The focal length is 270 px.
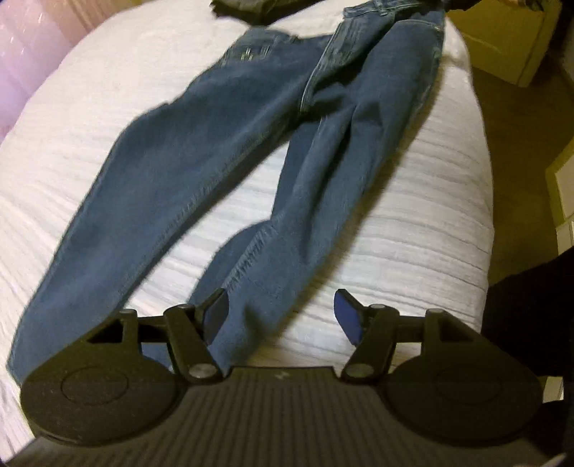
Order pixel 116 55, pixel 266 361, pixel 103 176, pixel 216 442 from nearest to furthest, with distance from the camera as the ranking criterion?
1. pixel 216 442
2. pixel 266 361
3. pixel 103 176
4. pixel 116 55

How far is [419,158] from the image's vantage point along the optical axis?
23.5cm

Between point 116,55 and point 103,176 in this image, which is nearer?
point 103,176

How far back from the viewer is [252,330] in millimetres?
186

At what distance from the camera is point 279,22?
38.7 centimetres

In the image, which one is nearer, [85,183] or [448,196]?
[448,196]

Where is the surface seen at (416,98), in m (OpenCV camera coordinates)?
(0.148, -0.154, 0.246)

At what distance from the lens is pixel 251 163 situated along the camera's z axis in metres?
0.26

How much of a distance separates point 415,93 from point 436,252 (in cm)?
18.3

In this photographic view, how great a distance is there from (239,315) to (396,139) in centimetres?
21.5

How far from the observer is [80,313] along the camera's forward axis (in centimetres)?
23.2

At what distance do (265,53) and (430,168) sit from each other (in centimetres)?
27.2

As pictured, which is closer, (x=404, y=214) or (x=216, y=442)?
(x=216, y=442)

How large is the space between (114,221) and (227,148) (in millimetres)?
160

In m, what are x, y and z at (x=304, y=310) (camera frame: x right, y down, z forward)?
(0.014, 0.059, 0.198)

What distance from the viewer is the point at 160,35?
46.4cm

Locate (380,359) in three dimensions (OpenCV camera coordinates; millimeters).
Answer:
(26, 35, 65)

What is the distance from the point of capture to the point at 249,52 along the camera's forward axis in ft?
1.05

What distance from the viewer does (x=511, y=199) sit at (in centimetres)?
73.9

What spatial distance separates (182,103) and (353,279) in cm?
28.4

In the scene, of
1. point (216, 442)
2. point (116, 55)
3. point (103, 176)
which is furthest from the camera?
point (116, 55)

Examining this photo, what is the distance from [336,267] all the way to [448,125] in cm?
21.9

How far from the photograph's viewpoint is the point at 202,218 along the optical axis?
24.9 cm
